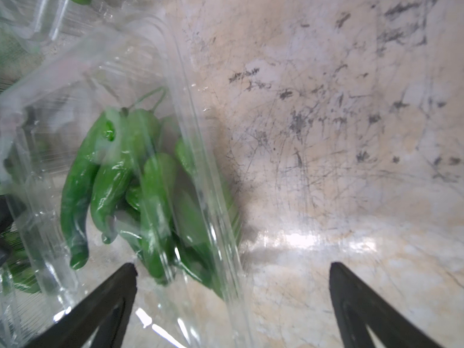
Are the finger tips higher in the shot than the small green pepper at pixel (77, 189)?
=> No.
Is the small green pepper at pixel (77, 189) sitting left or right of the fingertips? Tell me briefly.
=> Left, that's it.
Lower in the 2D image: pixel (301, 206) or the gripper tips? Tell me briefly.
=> In the 2D image, the gripper tips appear lower than pixel (301, 206).
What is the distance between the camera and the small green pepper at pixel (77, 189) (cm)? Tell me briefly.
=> 12.8 cm from the camera.
